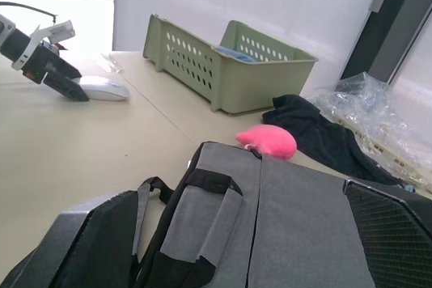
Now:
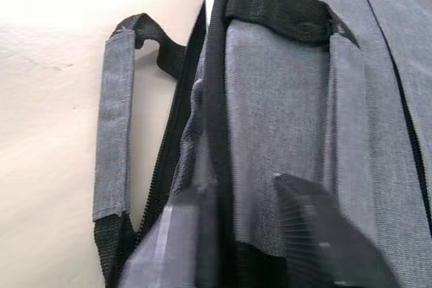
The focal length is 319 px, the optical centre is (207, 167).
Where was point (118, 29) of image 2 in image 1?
[144, 183]
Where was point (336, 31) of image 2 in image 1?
[229, 187]
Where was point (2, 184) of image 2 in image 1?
hidden
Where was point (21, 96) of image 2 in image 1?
hidden
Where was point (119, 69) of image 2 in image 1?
[142, 200]
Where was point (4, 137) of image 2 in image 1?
hidden
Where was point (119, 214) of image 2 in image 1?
[134, 254]
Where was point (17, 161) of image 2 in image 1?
hidden
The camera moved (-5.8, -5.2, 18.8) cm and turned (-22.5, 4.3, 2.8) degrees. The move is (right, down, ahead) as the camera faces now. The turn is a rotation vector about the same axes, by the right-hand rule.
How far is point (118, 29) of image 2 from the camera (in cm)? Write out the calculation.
In image 1: (144, 183)
Lens distortion: small
With the camera's turn undone = (144, 183) rotated by (22.5, -4.3, -2.8) degrees = (112, 56)
Shift in y = 56 - 29 = 27 px
Pixels from centre = 56 - 167 = -111 px
Depth = (focal length × move down - pixels from centre × move ahead) / shift = (319 × (-5.2) - (-111) × 18.8) / 27 = (-1658.8 - (-2086.8)) / 27 = 428 / 27 = 15.9 cm
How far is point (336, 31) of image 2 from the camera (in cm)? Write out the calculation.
In image 1: (229, 187)
Lens distortion: small
With the camera's turn undone = (229, 187) rotated by (22.5, -4.3, -2.8) degrees = (203, 57)
Shift in x = 203 - 336 = -133 px
Pixels from centre = 203 - 207 = -4 px
Depth = (focal length × move right - pixels from centre × move ahead) / shift = (319 × (-5.8) - (-4) × 18.8) / (-133) = (-1850.2 - (-75.2)) / (-133) = -1775 / (-133) = 13.3 cm
